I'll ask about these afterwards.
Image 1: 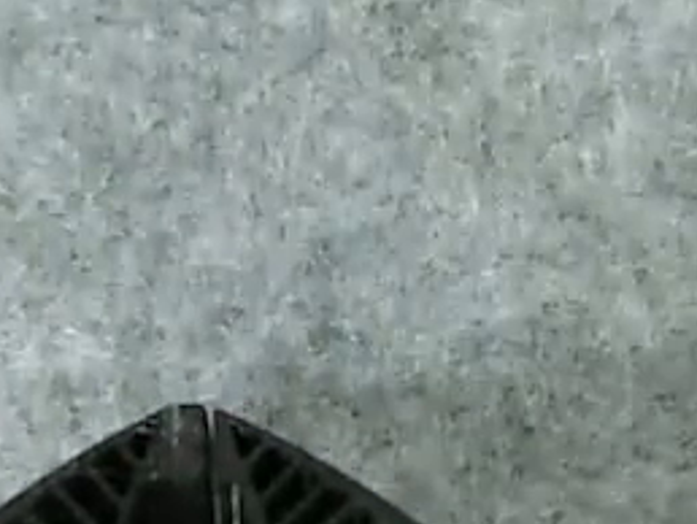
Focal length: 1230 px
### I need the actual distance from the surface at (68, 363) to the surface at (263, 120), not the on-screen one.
3.9 cm

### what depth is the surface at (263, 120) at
15.3 cm

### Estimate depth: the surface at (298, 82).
15.3 cm

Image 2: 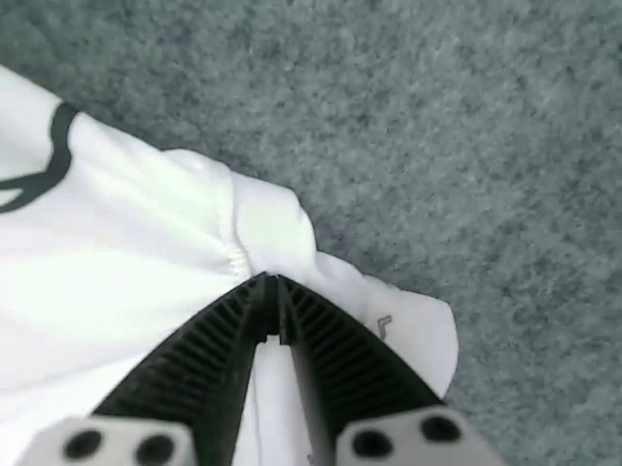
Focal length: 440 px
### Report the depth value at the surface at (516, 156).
11.4 cm

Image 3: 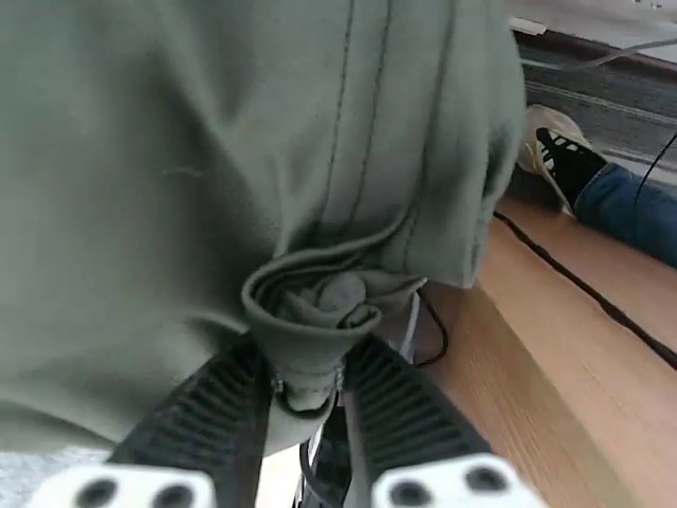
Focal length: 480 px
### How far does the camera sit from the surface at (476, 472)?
7.7 cm

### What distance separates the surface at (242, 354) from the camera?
11.1 cm

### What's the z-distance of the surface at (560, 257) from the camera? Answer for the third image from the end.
15.0 cm

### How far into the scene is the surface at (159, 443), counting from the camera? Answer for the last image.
8.4 cm

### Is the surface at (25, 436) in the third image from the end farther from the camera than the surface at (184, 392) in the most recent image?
Yes

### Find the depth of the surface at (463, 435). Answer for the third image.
8.6 cm

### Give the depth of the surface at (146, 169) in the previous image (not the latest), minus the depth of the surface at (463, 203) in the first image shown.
-4.6 cm

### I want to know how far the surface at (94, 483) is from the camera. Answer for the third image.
7.3 cm

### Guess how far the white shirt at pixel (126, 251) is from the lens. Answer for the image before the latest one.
11.2 cm

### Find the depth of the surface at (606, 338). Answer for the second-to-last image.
13.4 cm

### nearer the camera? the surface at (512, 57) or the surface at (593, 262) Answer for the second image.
The surface at (512, 57)

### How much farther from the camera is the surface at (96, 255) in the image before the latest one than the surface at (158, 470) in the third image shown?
3.6 cm

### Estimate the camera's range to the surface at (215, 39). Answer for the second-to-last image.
10.1 cm

